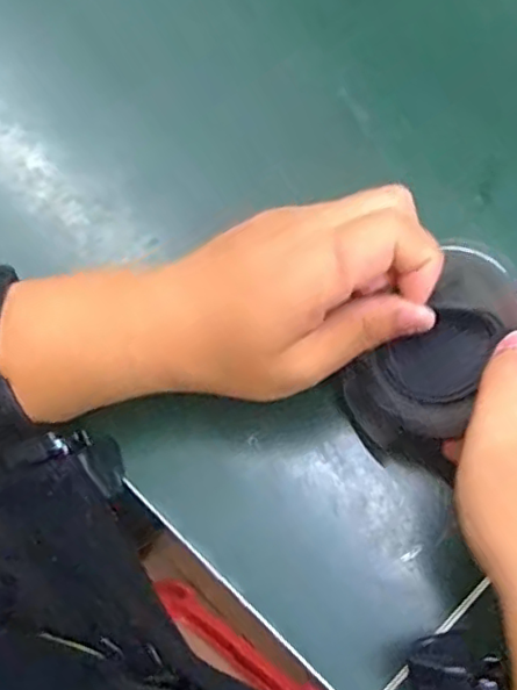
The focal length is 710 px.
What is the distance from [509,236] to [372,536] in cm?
19.3

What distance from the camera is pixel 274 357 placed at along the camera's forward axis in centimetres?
31.8

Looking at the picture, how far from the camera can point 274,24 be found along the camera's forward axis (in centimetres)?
48.0

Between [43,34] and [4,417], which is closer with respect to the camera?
[4,417]

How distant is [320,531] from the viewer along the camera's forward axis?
0.368 metres

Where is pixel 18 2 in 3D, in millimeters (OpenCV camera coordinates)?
(-145, -208, 509)

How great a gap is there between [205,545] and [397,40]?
33.6 centimetres

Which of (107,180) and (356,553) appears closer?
(356,553)

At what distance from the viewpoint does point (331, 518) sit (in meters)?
0.369

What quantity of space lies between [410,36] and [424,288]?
241 millimetres

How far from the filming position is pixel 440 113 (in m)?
0.449

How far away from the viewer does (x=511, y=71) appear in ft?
1.500

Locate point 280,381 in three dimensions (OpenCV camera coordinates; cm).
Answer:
(1.2, 1.9, 32.8)

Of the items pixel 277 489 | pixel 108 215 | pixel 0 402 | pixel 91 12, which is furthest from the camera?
pixel 91 12

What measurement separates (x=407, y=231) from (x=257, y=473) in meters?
0.162

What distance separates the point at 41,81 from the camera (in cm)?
48.7

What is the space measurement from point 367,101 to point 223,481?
250 mm

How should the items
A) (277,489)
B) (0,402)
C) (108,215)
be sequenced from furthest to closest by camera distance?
(108,215), (277,489), (0,402)

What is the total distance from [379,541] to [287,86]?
0.285 metres

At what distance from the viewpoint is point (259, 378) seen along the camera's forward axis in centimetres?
32.8

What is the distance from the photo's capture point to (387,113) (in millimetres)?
453

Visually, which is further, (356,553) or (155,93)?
(155,93)

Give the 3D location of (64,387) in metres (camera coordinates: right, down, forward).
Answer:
(-0.087, 0.023, 0.346)
